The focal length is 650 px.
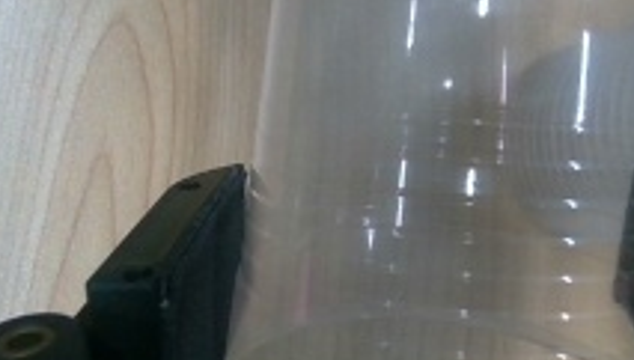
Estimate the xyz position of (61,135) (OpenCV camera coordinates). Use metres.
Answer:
(-0.068, -0.012, 0.179)

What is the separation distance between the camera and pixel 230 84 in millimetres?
193

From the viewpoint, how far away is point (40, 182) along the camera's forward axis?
0.580 ft

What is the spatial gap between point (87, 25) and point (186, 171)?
0.047 meters

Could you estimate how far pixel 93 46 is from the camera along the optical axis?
0.183 m

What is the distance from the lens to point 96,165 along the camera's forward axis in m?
0.181

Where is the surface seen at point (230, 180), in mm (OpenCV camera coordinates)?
(-13, 0, 99)

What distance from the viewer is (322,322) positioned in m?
0.087

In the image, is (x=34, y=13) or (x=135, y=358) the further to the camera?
(x=34, y=13)

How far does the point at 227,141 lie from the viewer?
0.191 metres

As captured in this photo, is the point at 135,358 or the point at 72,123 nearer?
the point at 135,358

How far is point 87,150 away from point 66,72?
0.071 feet

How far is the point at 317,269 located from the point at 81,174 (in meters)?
0.112

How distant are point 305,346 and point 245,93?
118 millimetres

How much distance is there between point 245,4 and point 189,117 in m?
0.038

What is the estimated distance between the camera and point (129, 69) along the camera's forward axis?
0.185m

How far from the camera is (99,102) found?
7.17 inches

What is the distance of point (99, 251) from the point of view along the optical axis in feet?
0.590

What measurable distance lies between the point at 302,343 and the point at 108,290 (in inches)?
1.13

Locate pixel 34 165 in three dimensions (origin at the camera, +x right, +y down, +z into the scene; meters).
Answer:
(-0.074, -0.004, 0.177)
